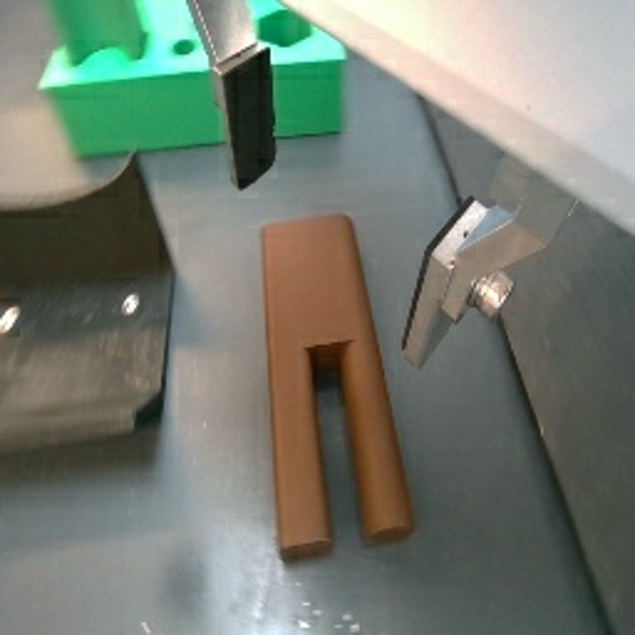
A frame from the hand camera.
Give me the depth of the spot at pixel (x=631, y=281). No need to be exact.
19 cm.

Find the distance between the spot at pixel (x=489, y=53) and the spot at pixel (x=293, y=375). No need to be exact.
15 cm.

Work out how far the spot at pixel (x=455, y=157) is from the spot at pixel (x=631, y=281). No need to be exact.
14 cm.

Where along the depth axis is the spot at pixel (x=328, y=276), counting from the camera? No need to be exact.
23 cm.

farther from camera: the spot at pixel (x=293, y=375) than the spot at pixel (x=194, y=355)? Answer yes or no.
No.

